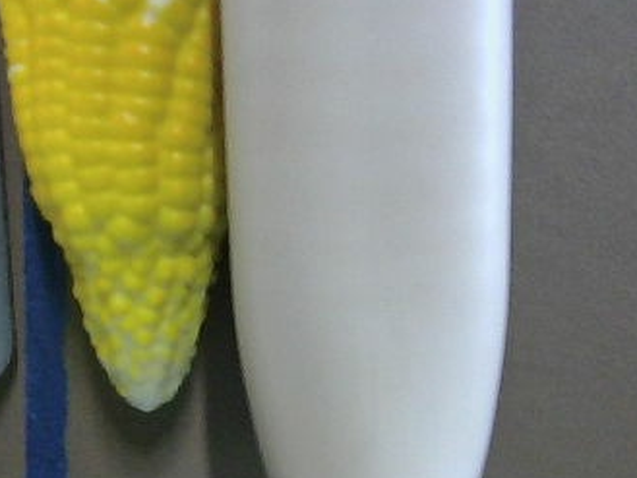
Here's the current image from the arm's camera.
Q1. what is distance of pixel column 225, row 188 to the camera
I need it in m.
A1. 0.151 meters

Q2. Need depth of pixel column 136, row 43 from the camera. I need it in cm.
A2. 14.4 centimeters

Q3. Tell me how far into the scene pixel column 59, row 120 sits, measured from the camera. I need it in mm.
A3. 148 millimeters

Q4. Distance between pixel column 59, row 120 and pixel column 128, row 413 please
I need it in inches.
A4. 2.8 inches

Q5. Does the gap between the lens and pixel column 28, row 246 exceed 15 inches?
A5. no

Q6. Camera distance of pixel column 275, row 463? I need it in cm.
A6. 13.1 centimeters

